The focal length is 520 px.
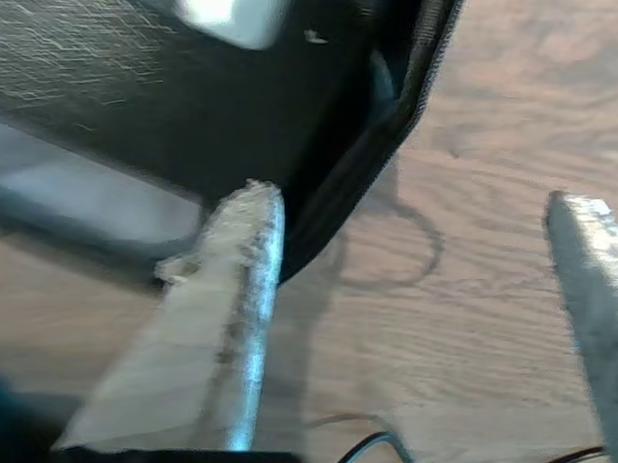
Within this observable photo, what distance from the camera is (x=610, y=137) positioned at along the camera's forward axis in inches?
11.94

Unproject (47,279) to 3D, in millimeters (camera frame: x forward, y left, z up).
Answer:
(386, 183, -34)

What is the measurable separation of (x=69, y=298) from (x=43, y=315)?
2.7 centimetres

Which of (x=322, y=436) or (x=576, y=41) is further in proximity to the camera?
(x=322, y=436)

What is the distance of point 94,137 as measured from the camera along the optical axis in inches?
12.98

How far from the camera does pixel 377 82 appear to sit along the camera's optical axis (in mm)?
304

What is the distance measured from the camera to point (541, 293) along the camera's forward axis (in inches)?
14.34

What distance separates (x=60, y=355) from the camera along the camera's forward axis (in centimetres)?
42.1

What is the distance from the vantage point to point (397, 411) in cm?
43.3

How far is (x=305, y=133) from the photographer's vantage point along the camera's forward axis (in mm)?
323

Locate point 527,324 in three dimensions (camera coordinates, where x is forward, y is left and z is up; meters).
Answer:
(0.379, -0.168, -0.072)

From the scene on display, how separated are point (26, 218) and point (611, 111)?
1.252 ft

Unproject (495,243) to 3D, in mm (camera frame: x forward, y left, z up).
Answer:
(346, -130, -8)

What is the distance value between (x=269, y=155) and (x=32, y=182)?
15.2 centimetres

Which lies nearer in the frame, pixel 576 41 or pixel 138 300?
pixel 576 41

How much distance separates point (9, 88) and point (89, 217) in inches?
3.48

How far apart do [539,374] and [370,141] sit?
248mm

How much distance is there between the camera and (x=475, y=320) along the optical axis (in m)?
0.381

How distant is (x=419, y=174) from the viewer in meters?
0.326

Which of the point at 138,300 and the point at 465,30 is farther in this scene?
the point at 138,300

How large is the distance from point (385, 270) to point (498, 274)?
8.3 centimetres
